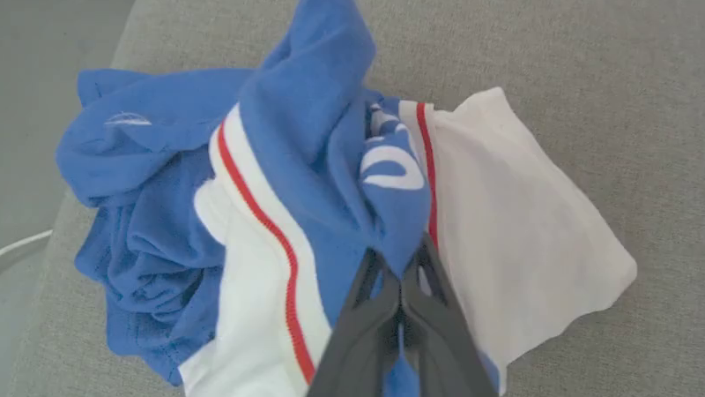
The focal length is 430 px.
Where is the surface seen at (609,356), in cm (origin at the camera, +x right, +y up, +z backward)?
(14.6, -9.2, -23.5)

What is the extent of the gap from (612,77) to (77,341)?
39.0 centimetres

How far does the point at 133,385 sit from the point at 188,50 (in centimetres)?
22.1

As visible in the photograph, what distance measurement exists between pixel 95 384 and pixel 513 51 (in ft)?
1.117

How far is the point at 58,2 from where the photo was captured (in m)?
0.780

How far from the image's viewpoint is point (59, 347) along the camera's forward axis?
0.294m

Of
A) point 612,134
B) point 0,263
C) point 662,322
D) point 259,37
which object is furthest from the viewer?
point 0,263

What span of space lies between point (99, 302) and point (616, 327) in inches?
12.26

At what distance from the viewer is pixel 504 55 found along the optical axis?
0.294 metres

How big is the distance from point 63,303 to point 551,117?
0.334 metres

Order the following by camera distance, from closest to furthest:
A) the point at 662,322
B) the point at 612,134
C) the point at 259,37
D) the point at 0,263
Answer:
1. the point at 662,322
2. the point at 612,134
3. the point at 259,37
4. the point at 0,263

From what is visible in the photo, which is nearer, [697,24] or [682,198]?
[682,198]

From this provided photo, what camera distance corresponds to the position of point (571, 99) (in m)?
0.280

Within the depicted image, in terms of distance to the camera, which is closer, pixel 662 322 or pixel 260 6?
pixel 662 322

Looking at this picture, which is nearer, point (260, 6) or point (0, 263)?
point (260, 6)

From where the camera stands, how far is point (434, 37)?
302 mm

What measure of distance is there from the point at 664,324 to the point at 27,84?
0.902 metres

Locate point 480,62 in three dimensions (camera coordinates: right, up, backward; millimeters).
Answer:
(89, 95, -293)

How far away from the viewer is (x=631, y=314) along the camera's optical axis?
23.9 centimetres

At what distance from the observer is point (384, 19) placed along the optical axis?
30.8 cm

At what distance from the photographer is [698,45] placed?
28.9cm

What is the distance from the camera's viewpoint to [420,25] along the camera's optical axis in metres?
0.306

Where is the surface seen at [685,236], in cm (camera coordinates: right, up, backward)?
(20.7, -2.5, -24.6)
